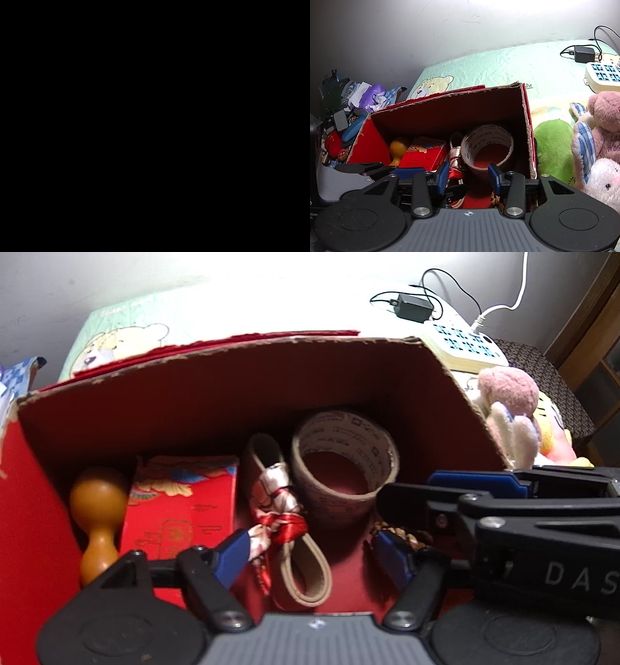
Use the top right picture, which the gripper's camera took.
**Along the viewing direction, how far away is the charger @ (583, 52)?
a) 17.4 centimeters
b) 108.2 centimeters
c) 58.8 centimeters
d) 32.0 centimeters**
d

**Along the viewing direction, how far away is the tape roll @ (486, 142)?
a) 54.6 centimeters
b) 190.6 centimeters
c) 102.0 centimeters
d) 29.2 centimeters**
d

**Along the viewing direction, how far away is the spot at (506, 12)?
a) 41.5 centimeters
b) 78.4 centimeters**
a

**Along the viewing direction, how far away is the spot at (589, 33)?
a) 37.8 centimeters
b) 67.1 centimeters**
a

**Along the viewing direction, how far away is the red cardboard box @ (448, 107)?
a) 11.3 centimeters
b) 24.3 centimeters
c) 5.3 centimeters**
b

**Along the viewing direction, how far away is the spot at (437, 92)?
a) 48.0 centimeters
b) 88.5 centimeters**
a

